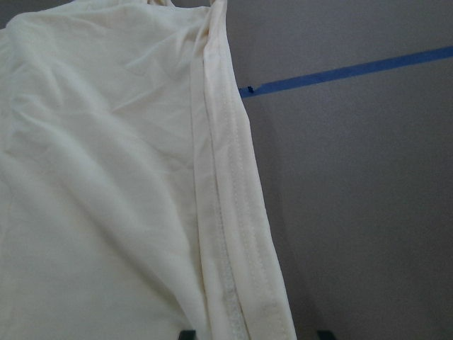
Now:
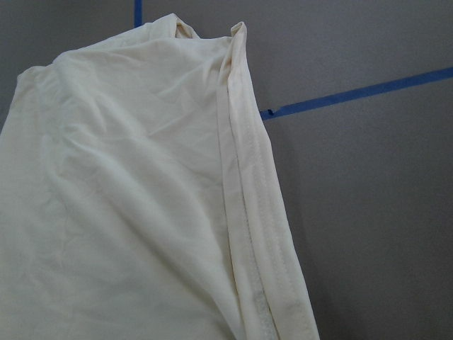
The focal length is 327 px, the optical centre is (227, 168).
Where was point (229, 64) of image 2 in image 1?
[206, 35]
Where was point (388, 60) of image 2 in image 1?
[380, 37]
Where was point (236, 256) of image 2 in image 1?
[206, 248]
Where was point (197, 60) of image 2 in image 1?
[170, 29]
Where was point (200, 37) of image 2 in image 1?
[175, 5]
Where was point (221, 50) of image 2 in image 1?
[198, 20]
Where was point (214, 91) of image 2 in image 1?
[188, 64]
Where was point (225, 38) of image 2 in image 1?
[203, 8]
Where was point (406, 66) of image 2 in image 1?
[399, 44]
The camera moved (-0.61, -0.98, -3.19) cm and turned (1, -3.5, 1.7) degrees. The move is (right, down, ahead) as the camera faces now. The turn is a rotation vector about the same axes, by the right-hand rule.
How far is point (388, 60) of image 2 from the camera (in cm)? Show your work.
Same point in image 1: (380, 37)
Lens distortion: small
Corrected for the turn = (380, 37) rotated by (-1, 3.5, -1.7) degrees = (400, 35)
Disparity in y = 35 - 60 = -25 px
Pixels from centre = 35 - 168 = -133 px
Depth = (focal length · move down - pixels from centre · move ahead) / disparity = (327 · (-0.98) - (-133) · (-3.19)) / (-25) = (-320.46 - 424.27) / (-25) = -744.73 / (-25) = 29.8 cm
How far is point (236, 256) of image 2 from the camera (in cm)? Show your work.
Same point in image 1: (206, 248)
Lens distortion: small
Corrected for the turn = (206, 248) rotated by (-1, 3.5, -1.7) degrees = (228, 254)
Disparity in x = 228 - 236 = -8 px, too small to triangulate
Depth ≈ 24.9 cm
